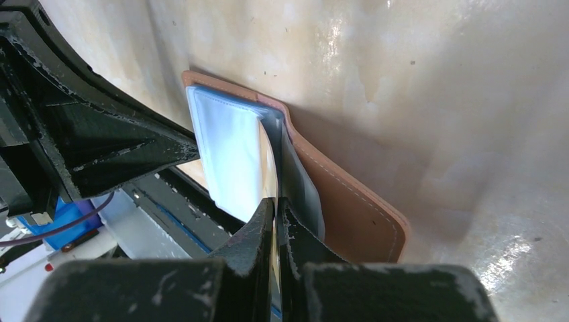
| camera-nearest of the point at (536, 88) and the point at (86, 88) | point at (536, 88) |
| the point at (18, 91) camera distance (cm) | 12.7 |
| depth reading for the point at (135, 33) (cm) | 20.2 |
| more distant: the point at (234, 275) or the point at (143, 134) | point at (143, 134) |
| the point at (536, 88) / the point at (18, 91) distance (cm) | 19.2 |
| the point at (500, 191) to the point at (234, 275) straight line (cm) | 9.5 |
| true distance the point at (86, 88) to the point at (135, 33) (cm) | 7.6 |
